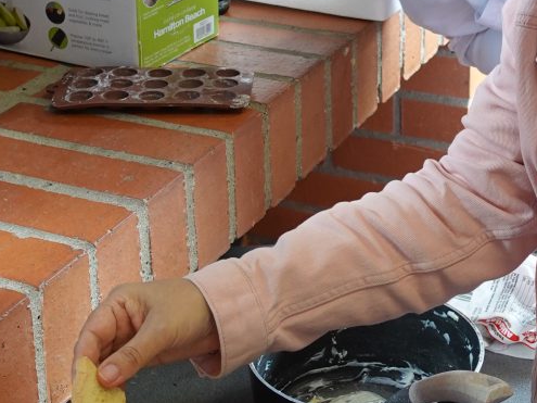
Question: Work out whether the point at x=333, y=292 or the point at x=109, y=118 is the more distant one.
Answer: Farther: the point at x=109, y=118

Question: The mini muffin tin — depth?
Answer: The depth is 1.43 metres.

Question: Which lies at a shorter distance from the camera: the point at x=7, y=12 or the point at x=96, y=395?
Answer: The point at x=96, y=395, I think.

Question: Estimate, in the real 3D scene, the distance from the point at x=333, y=292 to the mini muffin tin at x=152, y=89.
Answer: Looks like 0.35 metres.

